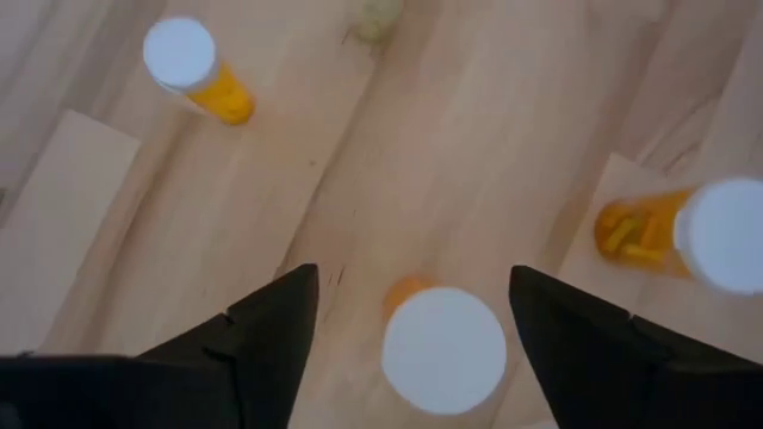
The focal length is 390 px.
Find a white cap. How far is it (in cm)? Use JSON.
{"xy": [444, 353], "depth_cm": 14.3}
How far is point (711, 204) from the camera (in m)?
0.151
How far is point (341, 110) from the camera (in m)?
0.209
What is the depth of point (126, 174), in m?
0.200
